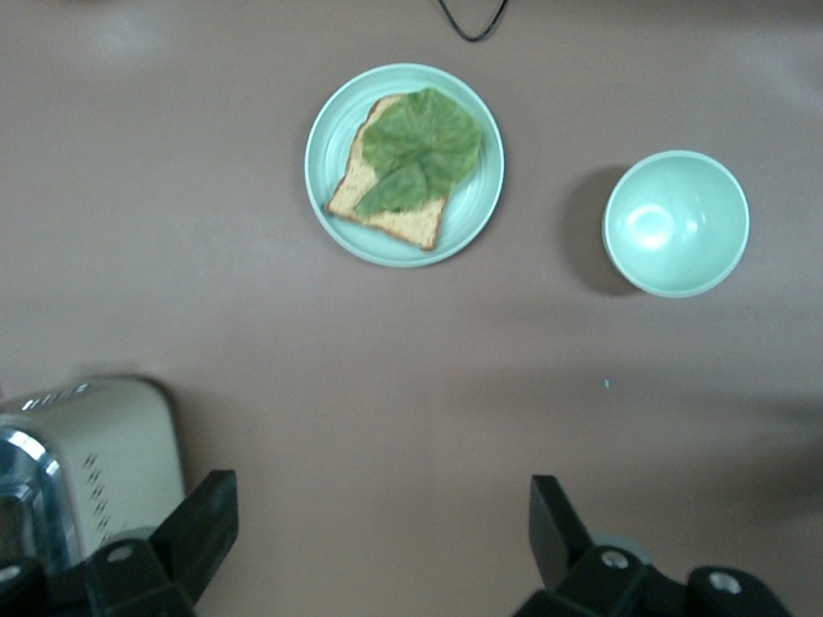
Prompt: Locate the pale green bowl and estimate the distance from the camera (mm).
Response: (675, 223), 504 millimetres

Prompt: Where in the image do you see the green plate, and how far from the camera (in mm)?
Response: (337, 122), 506 millimetres

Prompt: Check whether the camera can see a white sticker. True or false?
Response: False.

